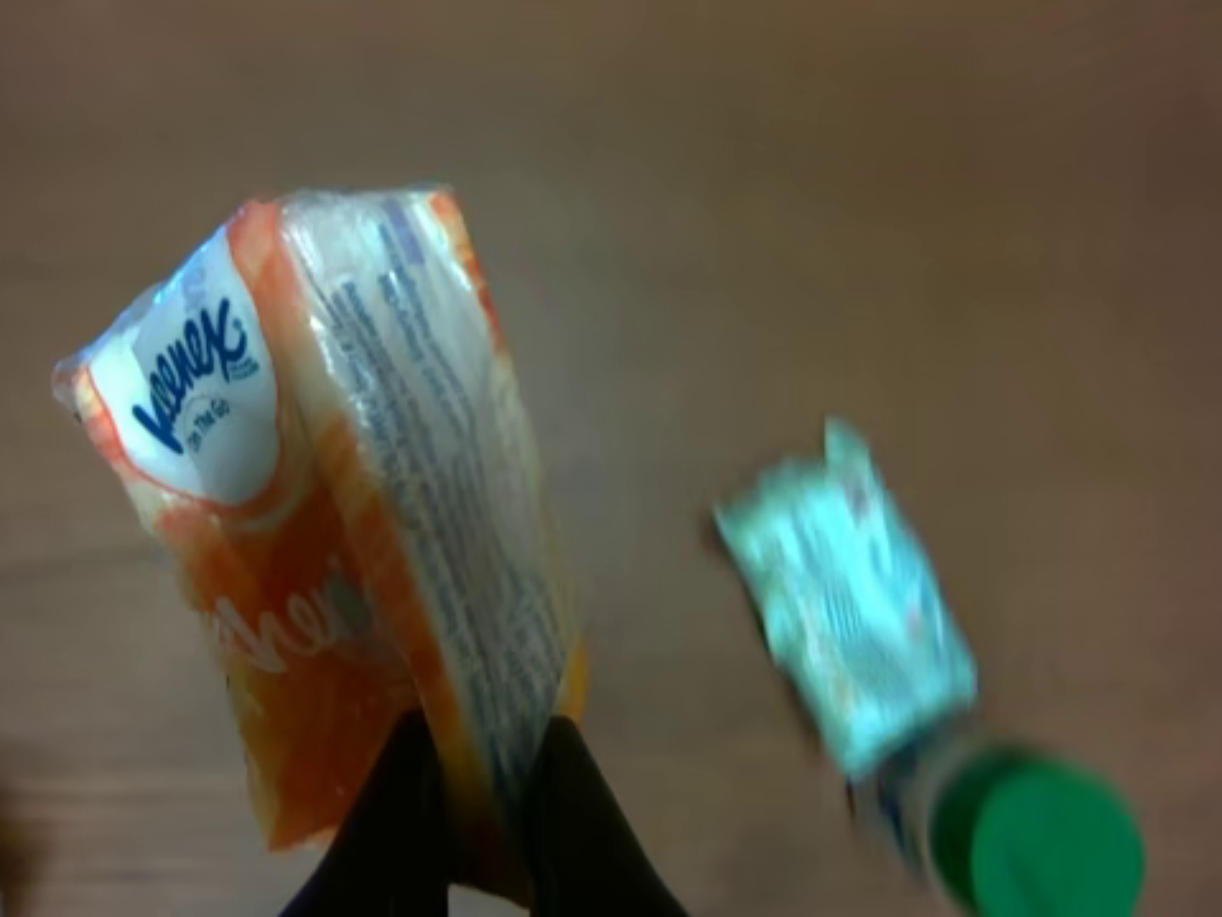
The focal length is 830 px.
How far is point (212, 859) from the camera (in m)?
0.337
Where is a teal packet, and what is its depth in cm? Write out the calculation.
Pixel: (866, 645)
Opposite edges: (773, 468), (916, 730)
Apparent size = √((916 - 773)² + (730 - 468)²) = 298 px
Physical size ≈ 12.8 cm
Depth = focal length · physical size / apparent size = 830 · 12.8 / 298 = 35.7 cm
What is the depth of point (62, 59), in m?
0.373
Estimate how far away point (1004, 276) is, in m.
0.414
